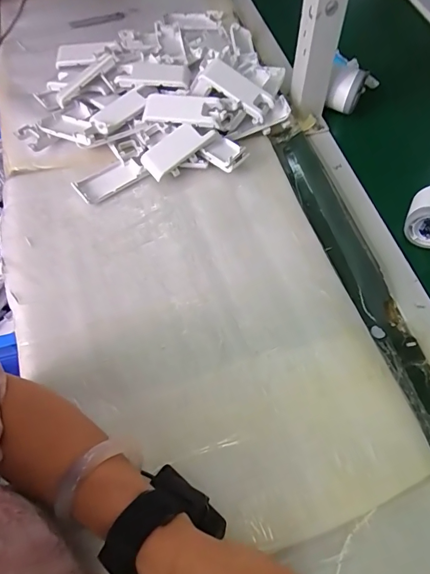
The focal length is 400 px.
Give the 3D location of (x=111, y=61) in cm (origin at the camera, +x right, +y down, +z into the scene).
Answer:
(-13.7, -30.1, 56.7)

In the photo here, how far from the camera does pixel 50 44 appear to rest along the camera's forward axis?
64.6cm

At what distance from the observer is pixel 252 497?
33.7cm

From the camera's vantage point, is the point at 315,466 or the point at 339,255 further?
the point at 339,255

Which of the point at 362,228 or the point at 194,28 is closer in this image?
the point at 362,228

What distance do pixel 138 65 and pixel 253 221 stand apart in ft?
0.97

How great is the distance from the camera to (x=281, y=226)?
1.609 ft

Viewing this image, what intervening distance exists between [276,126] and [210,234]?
0.20 meters

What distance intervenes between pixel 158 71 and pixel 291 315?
40.1 cm

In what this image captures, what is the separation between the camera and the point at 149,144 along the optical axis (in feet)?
1.73

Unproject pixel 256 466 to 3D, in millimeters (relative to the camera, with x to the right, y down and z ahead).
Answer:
(38, 165, 349)

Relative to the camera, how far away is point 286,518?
12.87 inches

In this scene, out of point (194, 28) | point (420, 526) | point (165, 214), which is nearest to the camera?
point (420, 526)

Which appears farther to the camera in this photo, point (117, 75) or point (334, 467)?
point (117, 75)

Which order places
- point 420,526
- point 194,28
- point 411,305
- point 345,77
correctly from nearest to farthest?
point 420,526 < point 411,305 < point 345,77 < point 194,28

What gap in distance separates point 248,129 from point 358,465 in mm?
440

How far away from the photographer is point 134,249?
47.4cm

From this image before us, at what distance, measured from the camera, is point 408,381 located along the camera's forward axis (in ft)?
1.29

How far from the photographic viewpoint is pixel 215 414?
365mm

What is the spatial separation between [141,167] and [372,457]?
0.43 m

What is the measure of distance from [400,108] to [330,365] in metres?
0.47

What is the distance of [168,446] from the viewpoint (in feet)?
1.15

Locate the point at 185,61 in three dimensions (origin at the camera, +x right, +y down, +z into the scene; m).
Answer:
(-0.042, -0.324, 0.606)
